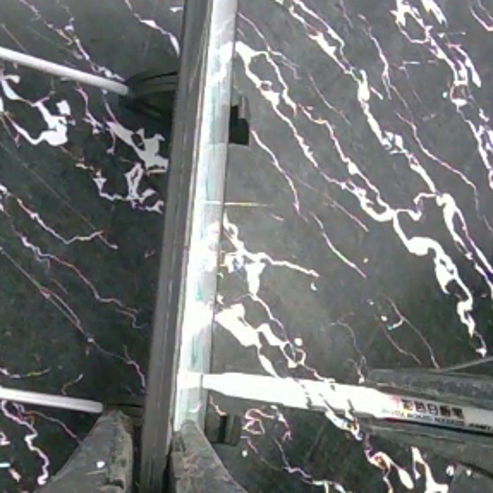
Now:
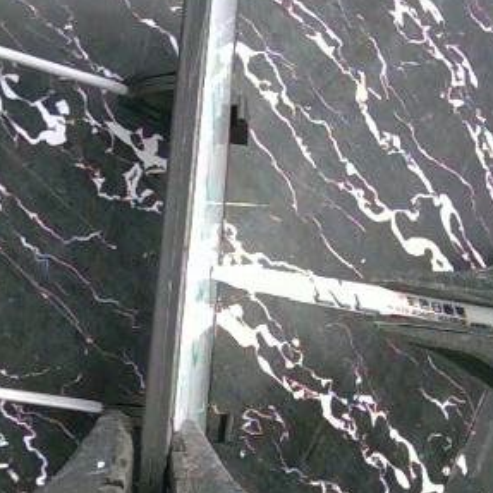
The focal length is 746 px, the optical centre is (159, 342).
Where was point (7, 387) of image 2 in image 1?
[9, 387]
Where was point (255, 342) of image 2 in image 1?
[256, 341]
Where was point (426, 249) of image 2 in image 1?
[429, 249]
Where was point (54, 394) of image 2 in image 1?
[55, 393]
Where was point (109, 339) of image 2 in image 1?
[110, 338]
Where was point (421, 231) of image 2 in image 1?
[424, 230]
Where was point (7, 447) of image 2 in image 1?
[9, 446]
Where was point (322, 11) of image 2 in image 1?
[323, 11]
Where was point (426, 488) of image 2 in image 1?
[430, 488]
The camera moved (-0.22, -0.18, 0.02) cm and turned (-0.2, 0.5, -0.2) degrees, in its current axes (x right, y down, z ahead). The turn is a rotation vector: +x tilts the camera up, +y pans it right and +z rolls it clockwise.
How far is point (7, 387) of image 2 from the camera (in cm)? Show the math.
In image 1: (9, 387)
Lens distortion: small
Without the rotation = (9, 387) rotated by (0.2, -0.5, 0.2) degrees = (2, 384)
Parallax in x = 2 - 7 = -5 px, too small to triangulate
Depth by eye ≈ 31.6 cm
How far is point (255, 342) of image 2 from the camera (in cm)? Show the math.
In image 1: (256, 341)
Lens distortion: small
Without the rotation = (256, 341) rotated by (0.2, -0.5, 0.2) degrees = (249, 339)
Parallax in x = 249 - 255 = -6 px, too small to triangulate
Depth by eye ≈ 39.4 cm
